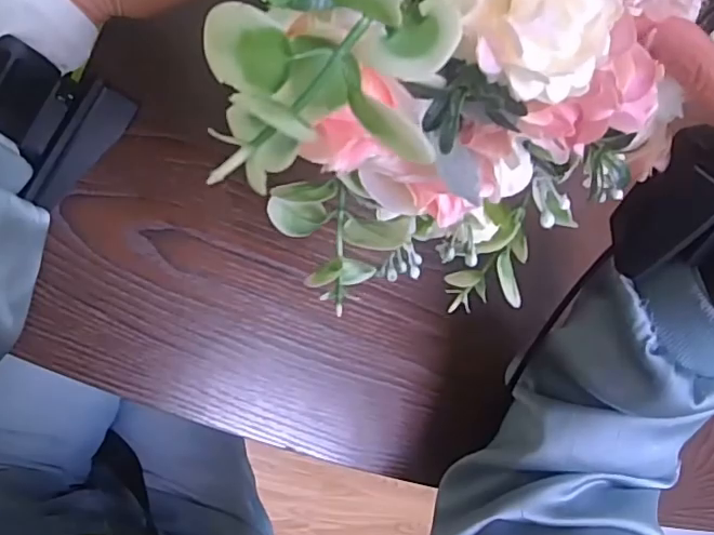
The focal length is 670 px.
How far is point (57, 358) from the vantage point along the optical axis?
287 millimetres

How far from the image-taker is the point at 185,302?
1.043ft

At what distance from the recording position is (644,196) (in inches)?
9.98

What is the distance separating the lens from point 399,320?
366 millimetres

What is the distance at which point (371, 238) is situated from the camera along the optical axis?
20.1cm

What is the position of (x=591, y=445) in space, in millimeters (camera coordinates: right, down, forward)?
(112, 84, 290)

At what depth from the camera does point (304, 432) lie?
33.7cm

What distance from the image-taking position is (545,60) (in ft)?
0.42

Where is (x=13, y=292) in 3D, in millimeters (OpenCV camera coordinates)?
(-140, 14, 249)

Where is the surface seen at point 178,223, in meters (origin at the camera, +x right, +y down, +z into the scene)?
(-0.088, -0.022, 0.319)

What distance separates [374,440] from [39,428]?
0.789ft

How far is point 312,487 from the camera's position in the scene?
3.643ft

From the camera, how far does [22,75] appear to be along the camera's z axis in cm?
22.2
